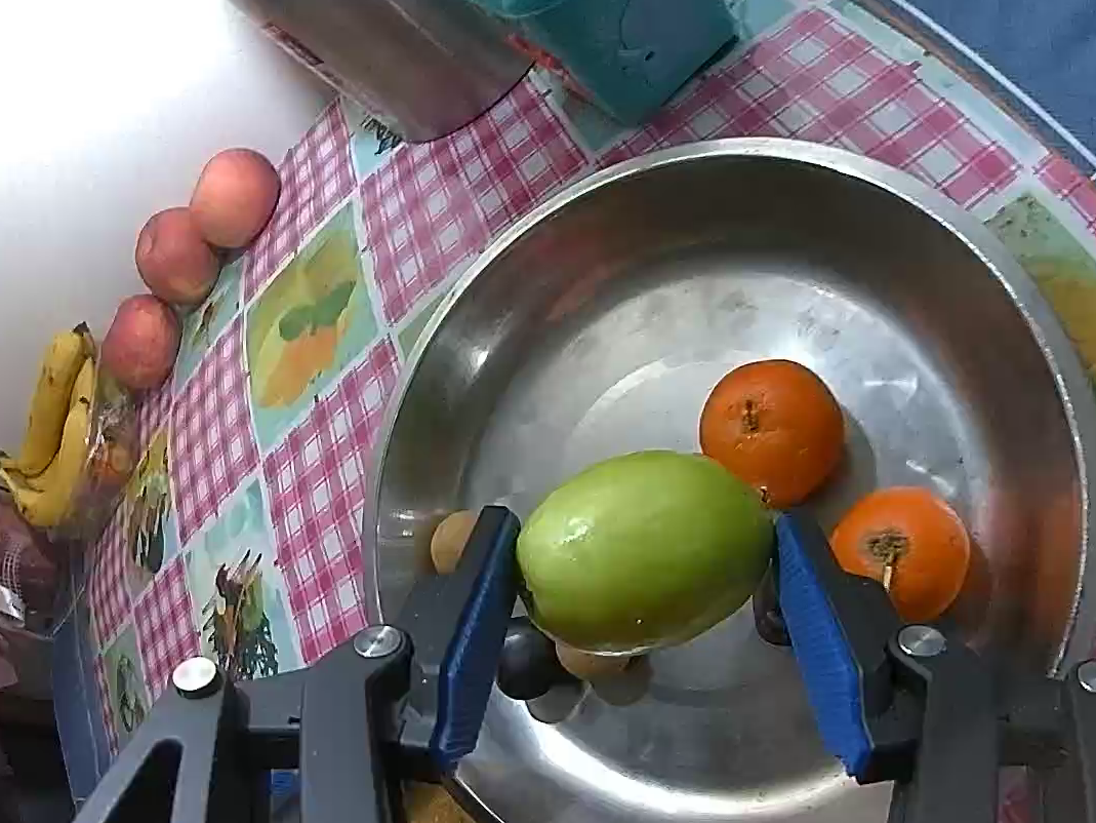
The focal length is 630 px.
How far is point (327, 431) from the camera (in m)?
0.283
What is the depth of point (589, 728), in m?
0.181
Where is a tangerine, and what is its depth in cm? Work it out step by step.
Pixel: (772, 422)
Endpoints: (720, 381), (832, 472)
Size in pixels = sqrt((832 - 720)^2 + (472 - 381)^2) = 144 px
True size ≈ 3.8 cm
Depth = focal length * true size / size in pixels = 630 * 3.8 / 144 = 16.6 cm
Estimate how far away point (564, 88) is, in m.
0.282
